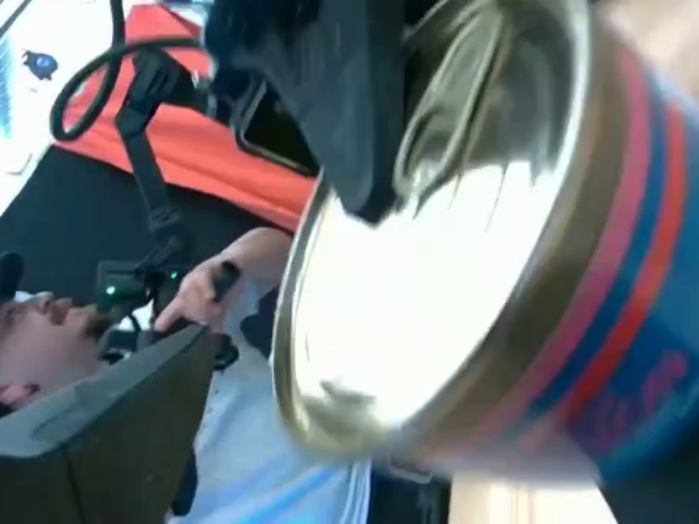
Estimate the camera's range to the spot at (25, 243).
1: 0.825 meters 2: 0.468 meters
1: 0.825 meters
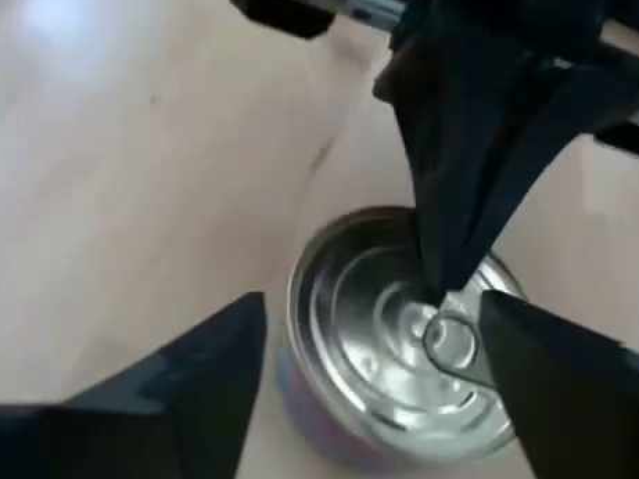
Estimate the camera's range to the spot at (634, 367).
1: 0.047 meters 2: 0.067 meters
2: 0.067 meters
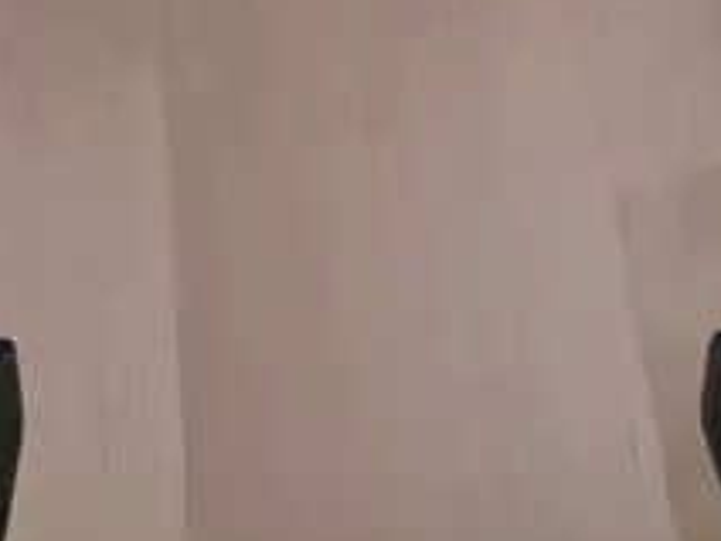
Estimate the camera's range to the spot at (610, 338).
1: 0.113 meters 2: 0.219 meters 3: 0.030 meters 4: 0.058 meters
2: 0.219 meters
